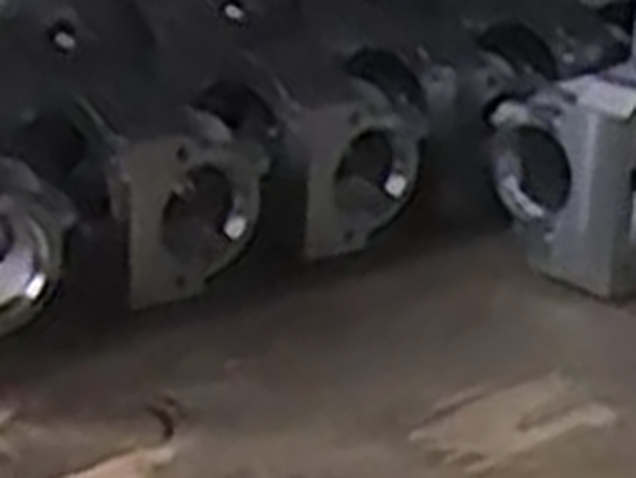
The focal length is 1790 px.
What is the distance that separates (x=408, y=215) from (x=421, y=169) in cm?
4.7

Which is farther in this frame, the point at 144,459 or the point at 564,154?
the point at 564,154

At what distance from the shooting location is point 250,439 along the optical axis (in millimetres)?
1175

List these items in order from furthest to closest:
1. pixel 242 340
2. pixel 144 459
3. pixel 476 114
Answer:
1. pixel 476 114
2. pixel 242 340
3. pixel 144 459

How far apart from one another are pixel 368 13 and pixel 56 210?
0.479 metres

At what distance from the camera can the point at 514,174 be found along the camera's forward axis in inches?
56.02

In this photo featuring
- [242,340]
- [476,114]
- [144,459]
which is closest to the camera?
[144,459]

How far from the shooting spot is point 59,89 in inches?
52.63

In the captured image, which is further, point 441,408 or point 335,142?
point 335,142

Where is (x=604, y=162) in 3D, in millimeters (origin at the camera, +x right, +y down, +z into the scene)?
(215, -58, 1339)

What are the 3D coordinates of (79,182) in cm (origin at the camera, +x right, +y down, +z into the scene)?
(-18.2, -4.3, 140.9)

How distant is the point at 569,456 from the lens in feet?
3.851

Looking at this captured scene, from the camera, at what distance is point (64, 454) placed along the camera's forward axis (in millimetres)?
1148

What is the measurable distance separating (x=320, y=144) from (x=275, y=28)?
0.194 meters

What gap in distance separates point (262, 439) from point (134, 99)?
378mm

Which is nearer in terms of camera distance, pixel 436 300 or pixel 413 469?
pixel 413 469

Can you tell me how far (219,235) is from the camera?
1327mm

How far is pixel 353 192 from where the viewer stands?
1401mm

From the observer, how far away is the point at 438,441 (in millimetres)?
1189

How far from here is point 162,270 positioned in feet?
4.288

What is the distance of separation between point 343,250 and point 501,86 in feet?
0.656

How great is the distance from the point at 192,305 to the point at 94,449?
19.2 centimetres

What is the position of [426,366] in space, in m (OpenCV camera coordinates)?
(0.078, 0.092, 1.297)
